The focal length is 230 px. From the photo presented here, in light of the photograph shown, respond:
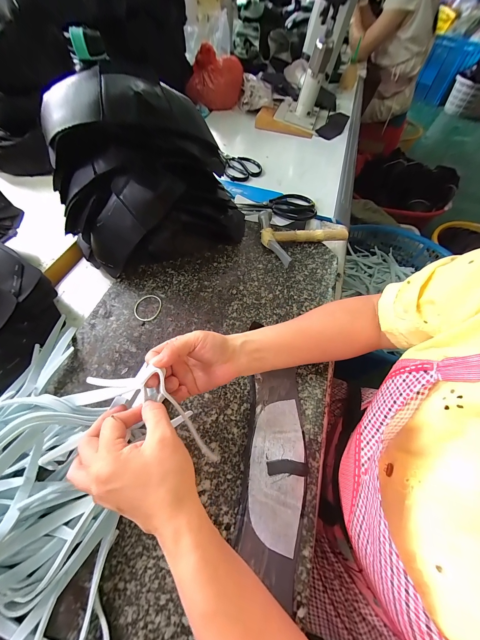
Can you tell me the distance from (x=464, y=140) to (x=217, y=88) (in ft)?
7.26

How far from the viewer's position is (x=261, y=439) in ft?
0.91

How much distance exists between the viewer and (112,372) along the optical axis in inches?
13.06

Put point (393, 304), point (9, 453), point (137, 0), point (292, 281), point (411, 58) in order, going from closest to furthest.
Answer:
point (9, 453) → point (393, 304) → point (292, 281) → point (137, 0) → point (411, 58)

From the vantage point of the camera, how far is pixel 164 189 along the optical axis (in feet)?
1.15

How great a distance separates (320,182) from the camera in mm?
949

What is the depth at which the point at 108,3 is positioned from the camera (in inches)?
21.23

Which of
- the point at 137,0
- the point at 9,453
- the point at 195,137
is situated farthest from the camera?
the point at 137,0

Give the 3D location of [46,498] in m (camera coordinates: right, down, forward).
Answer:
(-0.187, 0.172, 0.226)

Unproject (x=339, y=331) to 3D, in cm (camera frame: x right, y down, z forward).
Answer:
(12.3, 1.4, 28.8)

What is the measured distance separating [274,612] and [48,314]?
45.2 centimetres

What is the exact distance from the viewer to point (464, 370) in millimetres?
185

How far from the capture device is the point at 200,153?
1.134ft

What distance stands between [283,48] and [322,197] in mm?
492

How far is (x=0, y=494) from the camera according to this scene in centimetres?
22.5

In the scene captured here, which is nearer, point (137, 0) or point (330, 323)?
point (330, 323)

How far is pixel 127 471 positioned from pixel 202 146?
409mm

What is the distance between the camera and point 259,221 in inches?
19.60

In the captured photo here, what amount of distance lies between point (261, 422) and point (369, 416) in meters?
0.12

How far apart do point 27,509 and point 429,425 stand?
372 mm

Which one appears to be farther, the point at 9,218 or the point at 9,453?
the point at 9,218

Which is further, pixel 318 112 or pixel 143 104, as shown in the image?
pixel 318 112

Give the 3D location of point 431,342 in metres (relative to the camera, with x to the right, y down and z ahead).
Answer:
(0.190, 0.022, 0.233)
